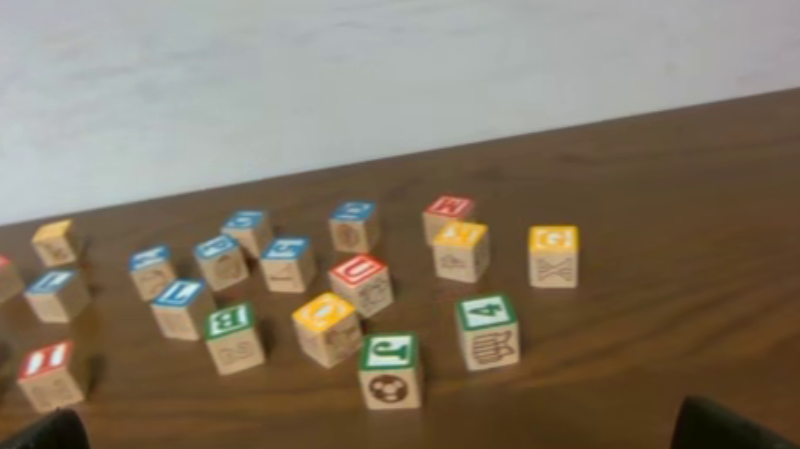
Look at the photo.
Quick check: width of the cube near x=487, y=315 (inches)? About 1.3 in.
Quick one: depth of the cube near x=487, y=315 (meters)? About 0.328 m.
